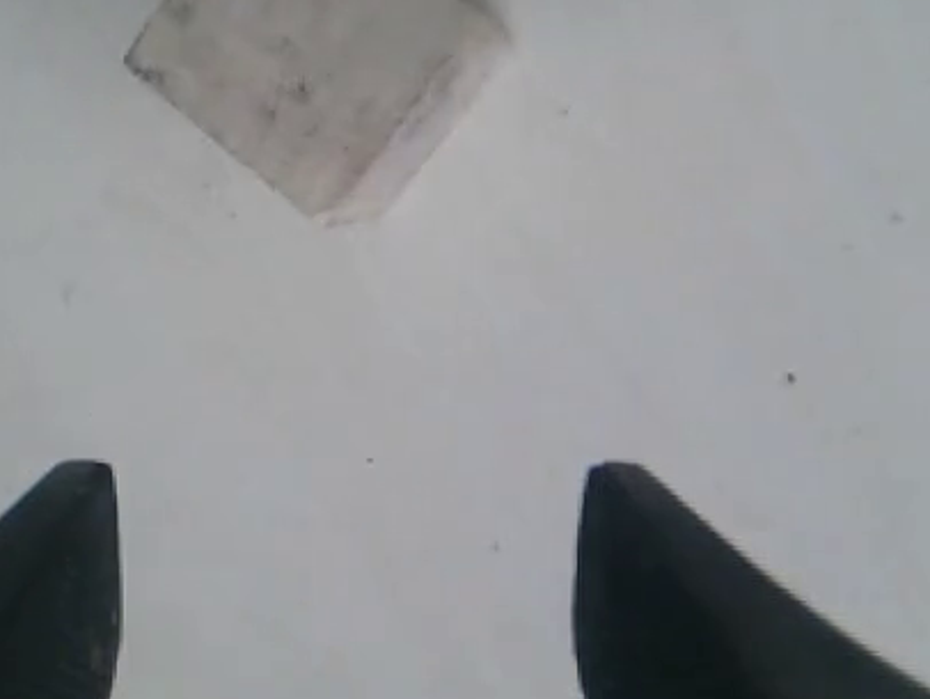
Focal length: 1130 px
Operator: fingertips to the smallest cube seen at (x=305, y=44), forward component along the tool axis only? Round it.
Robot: approximately 5 cm
